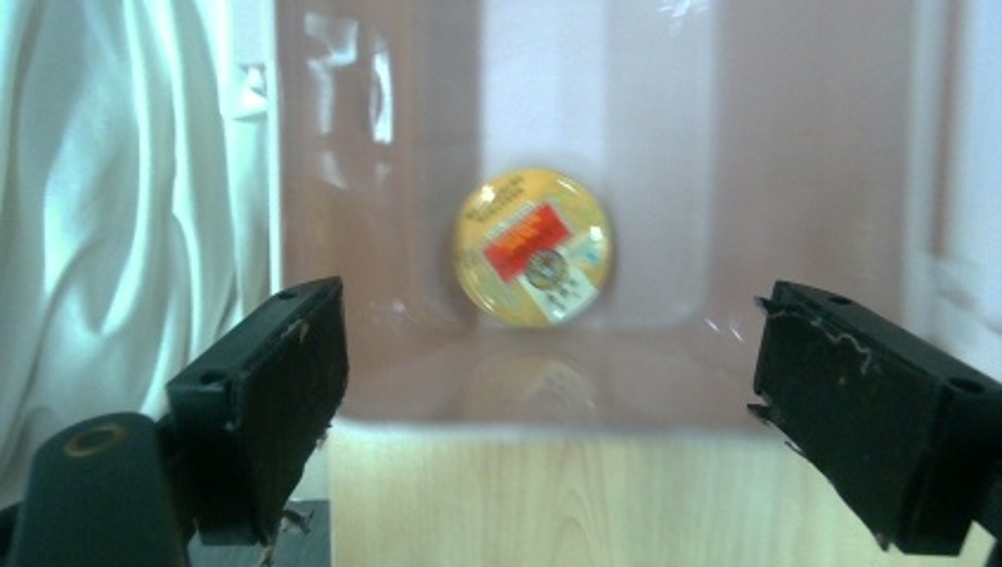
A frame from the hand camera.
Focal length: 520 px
Q1. What gripper opening do I need for the yellow-lidded cup (centimeters)?
A1. 8 centimetres

